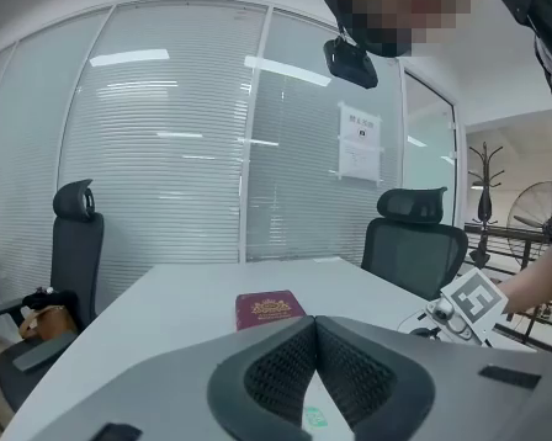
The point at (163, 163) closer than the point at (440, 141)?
yep
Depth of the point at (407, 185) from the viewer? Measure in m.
~1.128 metres
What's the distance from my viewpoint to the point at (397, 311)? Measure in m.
~0.439 metres
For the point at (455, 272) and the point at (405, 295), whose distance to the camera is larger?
the point at (405, 295)
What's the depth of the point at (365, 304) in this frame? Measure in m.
~0.494 metres
